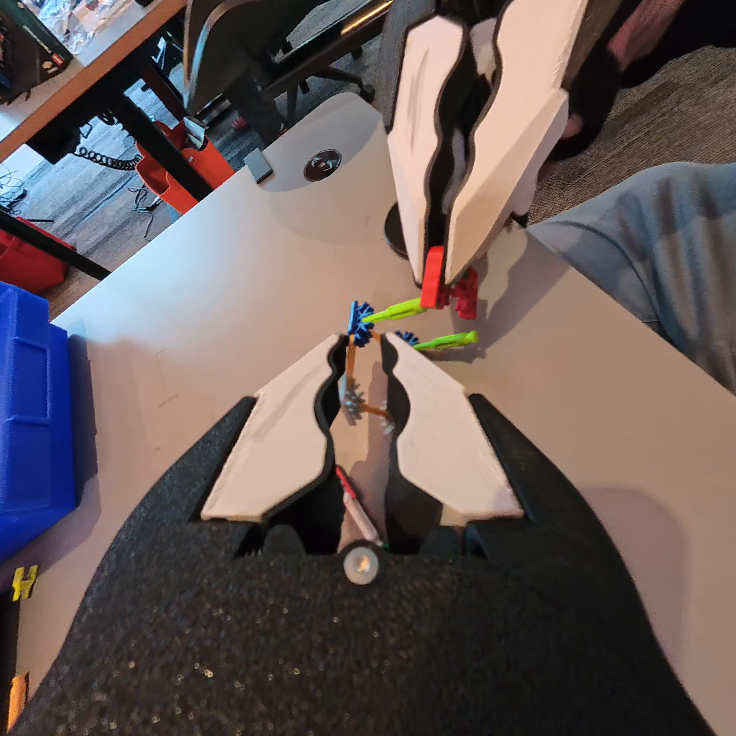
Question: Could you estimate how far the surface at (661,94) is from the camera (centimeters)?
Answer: 97

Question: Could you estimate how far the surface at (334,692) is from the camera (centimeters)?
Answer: 4

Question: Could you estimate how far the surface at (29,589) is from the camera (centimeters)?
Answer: 21

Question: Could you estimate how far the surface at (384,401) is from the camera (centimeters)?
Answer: 17

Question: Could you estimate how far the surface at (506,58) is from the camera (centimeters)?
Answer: 10

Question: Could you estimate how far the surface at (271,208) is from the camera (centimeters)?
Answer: 27

